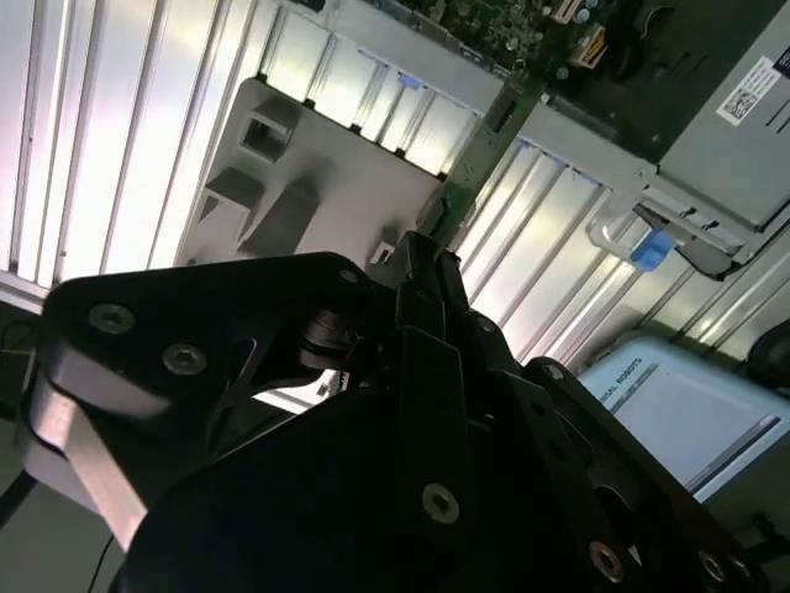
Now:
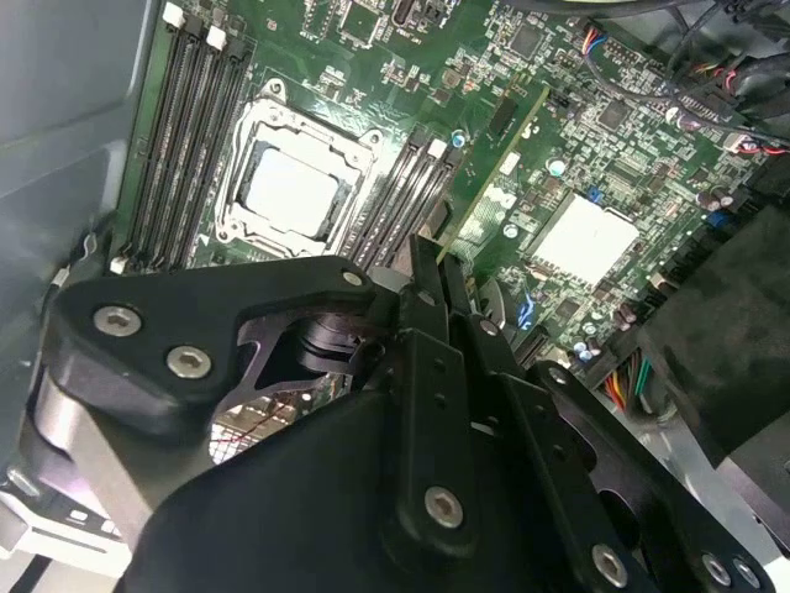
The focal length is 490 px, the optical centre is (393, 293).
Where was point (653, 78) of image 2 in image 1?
out of view
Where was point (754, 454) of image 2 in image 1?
out of view
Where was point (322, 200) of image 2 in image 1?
out of view
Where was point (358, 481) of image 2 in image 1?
on the gripper
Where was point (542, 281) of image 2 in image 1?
out of view
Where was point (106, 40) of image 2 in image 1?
out of view
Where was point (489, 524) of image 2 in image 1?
on the gripper
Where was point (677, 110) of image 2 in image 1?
out of view
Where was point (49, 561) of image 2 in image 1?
[35, 481]
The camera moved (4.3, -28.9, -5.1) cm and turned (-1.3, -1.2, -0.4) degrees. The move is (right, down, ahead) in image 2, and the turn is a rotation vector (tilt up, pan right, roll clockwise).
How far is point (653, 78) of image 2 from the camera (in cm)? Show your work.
Same point in image 1: out of view, so can't triangulate
Depth by eye ~ 23.7 cm
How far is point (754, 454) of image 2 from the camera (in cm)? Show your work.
Same point in image 1: out of view, so can't triangulate
Depth by eye ~ 19.9 cm
